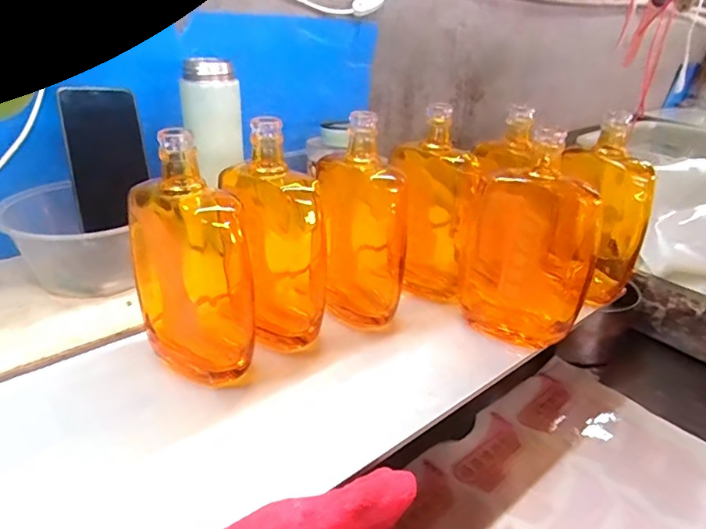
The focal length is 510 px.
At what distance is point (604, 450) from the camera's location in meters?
0.53

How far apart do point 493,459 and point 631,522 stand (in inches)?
4.98

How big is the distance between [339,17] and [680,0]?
771 millimetres

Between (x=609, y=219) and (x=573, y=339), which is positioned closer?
(x=609, y=219)

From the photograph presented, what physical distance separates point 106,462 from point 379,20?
2.408 ft

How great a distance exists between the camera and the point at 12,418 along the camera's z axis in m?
0.38

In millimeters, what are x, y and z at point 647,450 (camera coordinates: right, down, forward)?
(310, 196, 536)

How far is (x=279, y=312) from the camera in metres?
0.47

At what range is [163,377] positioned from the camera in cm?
42.2

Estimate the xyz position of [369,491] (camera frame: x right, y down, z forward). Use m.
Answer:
(0.010, 0.138, 0.308)

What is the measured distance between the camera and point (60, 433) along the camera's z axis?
37.9cm

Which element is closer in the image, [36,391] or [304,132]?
[36,391]

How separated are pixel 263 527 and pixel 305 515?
0.079 feet

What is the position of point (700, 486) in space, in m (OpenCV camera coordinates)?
(0.339, 0.216, 0.496)

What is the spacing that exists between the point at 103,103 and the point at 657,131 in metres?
1.66

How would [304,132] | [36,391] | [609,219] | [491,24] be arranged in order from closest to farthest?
[36,391], [609,219], [304,132], [491,24]

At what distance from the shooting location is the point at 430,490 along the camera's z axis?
47.5 cm

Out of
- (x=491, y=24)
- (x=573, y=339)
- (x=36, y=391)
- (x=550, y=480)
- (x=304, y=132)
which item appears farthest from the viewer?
(x=491, y=24)

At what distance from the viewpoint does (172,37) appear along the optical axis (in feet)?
1.98

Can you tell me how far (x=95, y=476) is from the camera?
0.37 meters

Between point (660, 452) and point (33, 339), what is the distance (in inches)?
24.51

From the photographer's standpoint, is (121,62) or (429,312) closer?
(429,312)

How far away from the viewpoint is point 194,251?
14.93 inches
